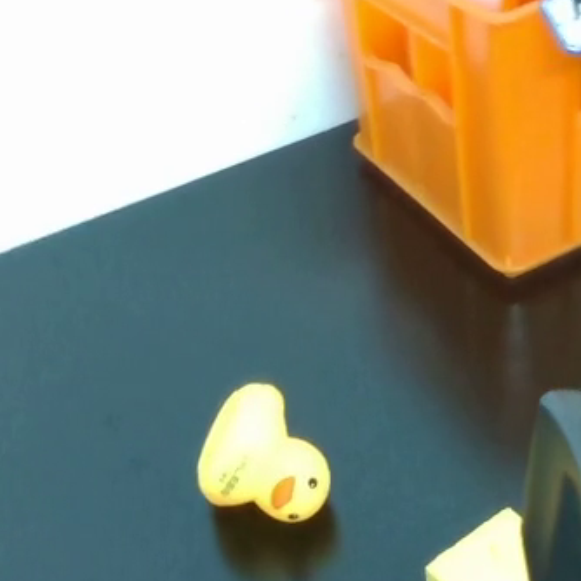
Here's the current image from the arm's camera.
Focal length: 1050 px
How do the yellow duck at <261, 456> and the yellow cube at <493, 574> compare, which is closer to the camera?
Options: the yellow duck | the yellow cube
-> the yellow cube
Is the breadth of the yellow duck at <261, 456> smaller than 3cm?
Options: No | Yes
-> No
